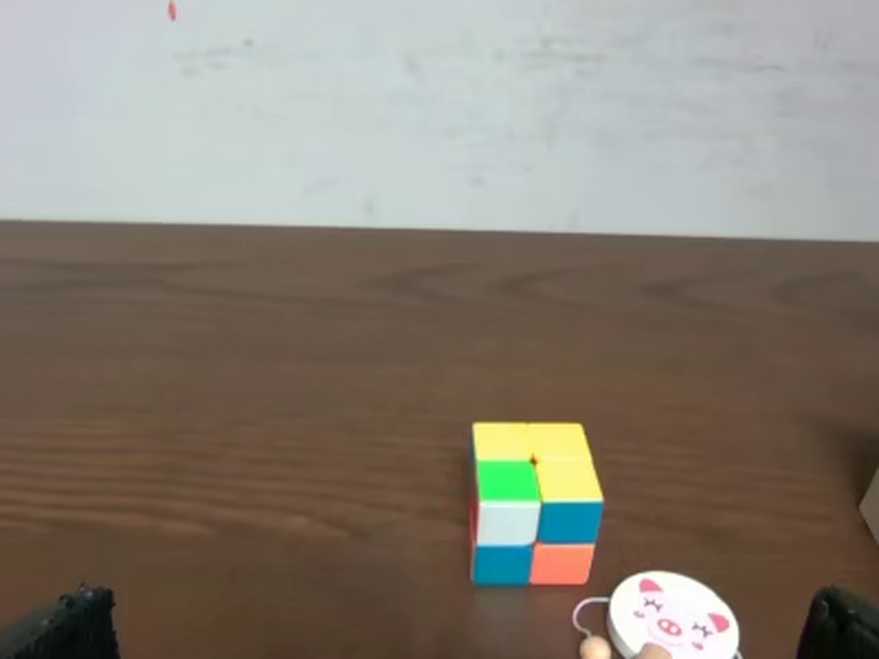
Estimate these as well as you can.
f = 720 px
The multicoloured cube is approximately 5.0 centimetres in width.
